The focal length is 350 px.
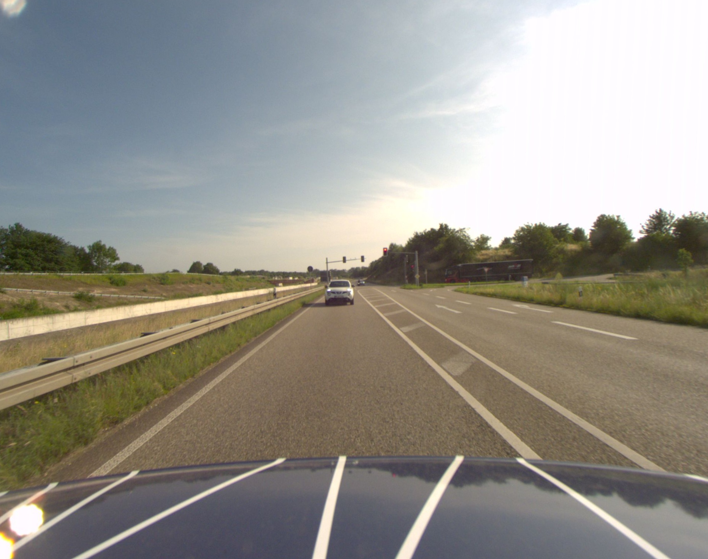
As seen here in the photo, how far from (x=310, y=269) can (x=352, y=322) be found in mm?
23225

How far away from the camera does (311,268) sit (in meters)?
35.6

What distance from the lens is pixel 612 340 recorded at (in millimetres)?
8531

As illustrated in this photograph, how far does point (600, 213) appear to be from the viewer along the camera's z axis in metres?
77.5

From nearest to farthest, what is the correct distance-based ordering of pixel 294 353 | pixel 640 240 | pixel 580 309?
pixel 294 353 → pixel 580 309 → pixel 640 240

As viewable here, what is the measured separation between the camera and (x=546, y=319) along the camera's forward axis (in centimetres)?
1267

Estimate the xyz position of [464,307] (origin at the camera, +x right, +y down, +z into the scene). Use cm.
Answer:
(574, 148, 1832)

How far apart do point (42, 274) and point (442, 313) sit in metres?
83.4

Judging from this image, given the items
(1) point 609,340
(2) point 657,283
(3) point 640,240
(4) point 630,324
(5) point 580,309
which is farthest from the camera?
(3) point 640,240

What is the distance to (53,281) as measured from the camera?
65537 mm

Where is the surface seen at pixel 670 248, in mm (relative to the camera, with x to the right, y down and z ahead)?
(66101, -6433, 74683)

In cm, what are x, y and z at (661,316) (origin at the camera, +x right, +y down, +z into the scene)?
(992, 121, 1148)

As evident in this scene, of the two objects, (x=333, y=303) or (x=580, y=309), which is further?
(x=333, y=303)

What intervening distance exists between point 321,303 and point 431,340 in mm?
15359

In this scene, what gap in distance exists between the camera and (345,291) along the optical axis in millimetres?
22694

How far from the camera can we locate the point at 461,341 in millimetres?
8804

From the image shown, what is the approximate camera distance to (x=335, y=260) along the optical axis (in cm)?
7066

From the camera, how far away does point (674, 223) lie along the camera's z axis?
251ft

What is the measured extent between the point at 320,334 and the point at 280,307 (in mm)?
6822

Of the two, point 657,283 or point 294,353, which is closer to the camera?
point 294,353

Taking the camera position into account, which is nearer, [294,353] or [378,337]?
[294,353]

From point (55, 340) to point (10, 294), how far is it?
133ft

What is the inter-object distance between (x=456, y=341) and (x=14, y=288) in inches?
2603
